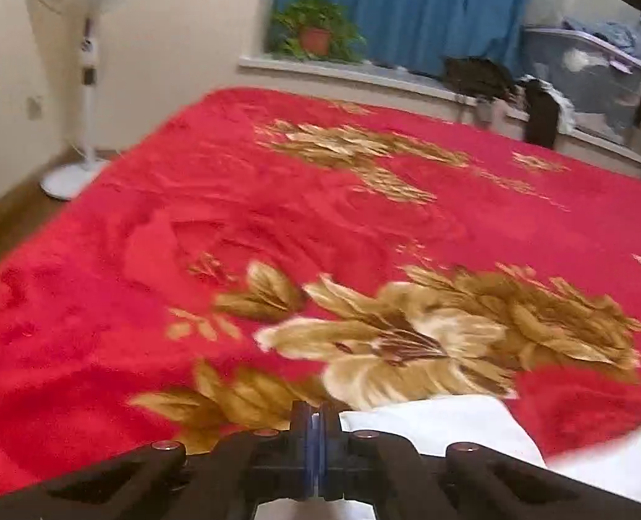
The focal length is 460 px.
Report the depth value at point (610,70).
1.69 metres
What's the z-distance of point (478,121) from the camera?
1.79 metres
How far is point (271,28) away from point (253,96)?
1.08 metres
Which one's further back, point (127,66) or point (271,28)?
Point (271,28)
How far away does point (332,343) sit from the point where this was shot?
0.29 metres
How much deeper does point (253,96) sit in the image than point (83,259)?
0.76 metres
